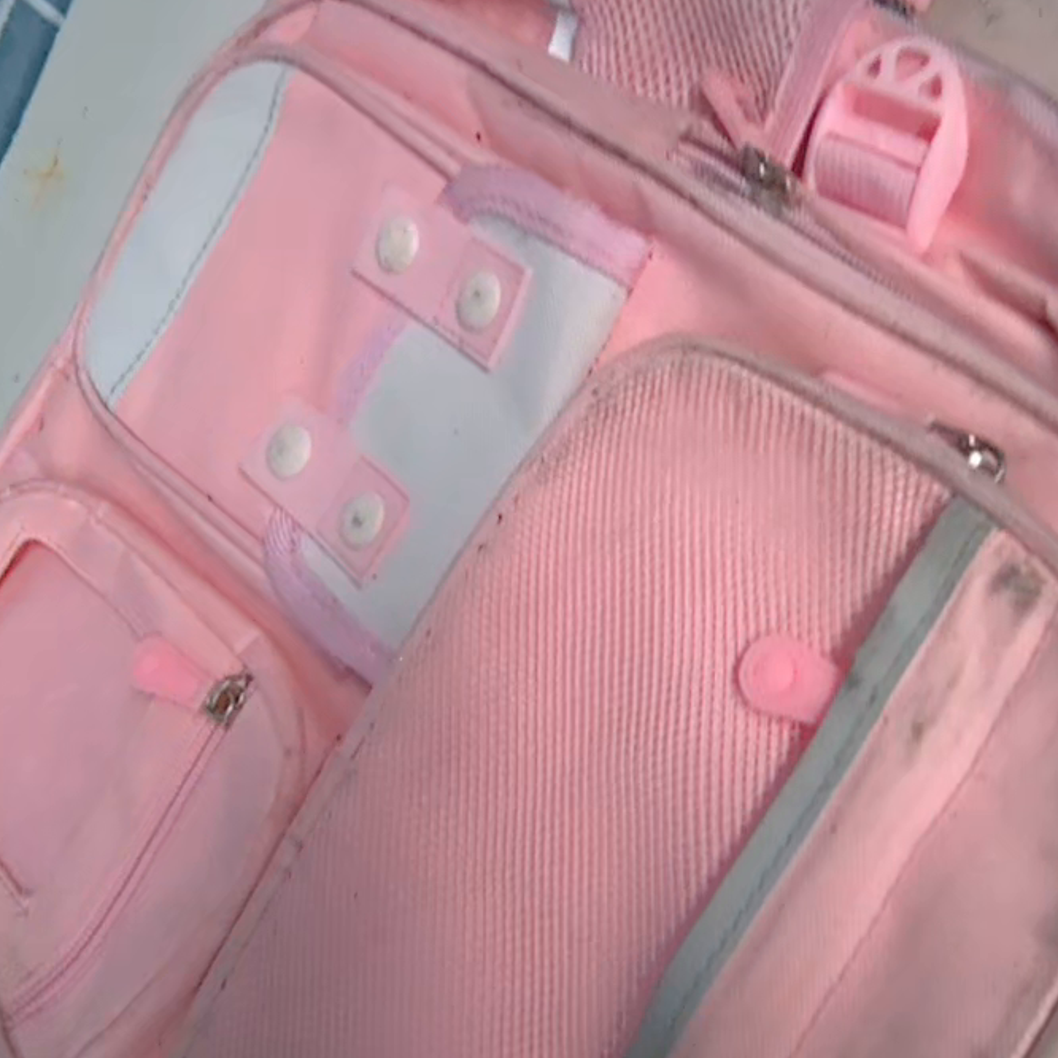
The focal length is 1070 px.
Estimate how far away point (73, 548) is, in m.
0.304
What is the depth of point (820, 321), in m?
0.200
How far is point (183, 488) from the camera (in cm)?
29.2
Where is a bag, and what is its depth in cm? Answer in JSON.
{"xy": [690, 648], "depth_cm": 18.7}
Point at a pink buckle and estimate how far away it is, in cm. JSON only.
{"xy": [891, 126], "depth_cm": 20.3}
